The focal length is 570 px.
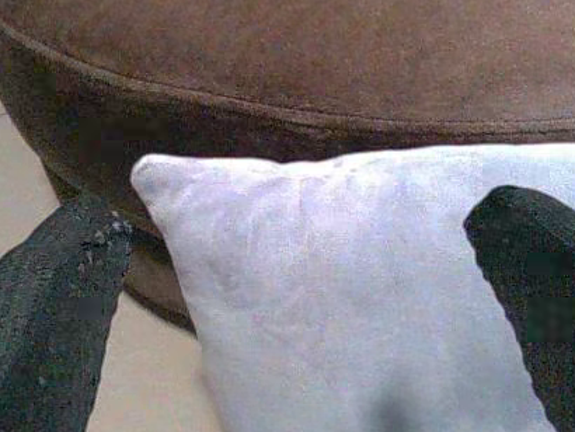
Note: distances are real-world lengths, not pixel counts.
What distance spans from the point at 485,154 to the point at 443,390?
0.101 metres

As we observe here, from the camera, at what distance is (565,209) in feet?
0.295

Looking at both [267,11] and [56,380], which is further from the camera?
[267,11]

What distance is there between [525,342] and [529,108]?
0.225 metres

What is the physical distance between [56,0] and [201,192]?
0.558 ft

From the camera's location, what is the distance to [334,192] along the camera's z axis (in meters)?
0.249

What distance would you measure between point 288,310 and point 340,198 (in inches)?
2.07

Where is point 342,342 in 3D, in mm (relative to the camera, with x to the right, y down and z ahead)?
(23, 53, 242)

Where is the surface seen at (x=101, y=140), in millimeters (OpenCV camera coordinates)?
(-118, -47, 358)

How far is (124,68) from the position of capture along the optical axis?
1.019 feet

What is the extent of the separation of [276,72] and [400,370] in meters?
0.154

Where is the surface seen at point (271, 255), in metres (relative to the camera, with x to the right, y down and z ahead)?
(-0.007, 0.017, 0.246)

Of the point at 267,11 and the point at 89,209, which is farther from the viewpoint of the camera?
the point at 267,11

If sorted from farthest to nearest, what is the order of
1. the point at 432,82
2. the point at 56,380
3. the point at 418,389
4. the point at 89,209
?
the point at 432,82 → the point at 418,389 → the point at 89,209 → the point at 56,380

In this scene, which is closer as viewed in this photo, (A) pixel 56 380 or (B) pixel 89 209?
(A) pixel 56 380

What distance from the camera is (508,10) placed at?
0.291m

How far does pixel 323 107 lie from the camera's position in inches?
11.40

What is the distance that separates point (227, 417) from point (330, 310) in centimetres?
9.3

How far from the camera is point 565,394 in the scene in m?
0.082

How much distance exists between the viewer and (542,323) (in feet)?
0.285

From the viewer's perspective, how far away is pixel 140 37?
1.007ft

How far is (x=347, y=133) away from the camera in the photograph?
297mm

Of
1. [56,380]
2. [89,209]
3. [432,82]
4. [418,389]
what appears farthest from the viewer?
[432,82]
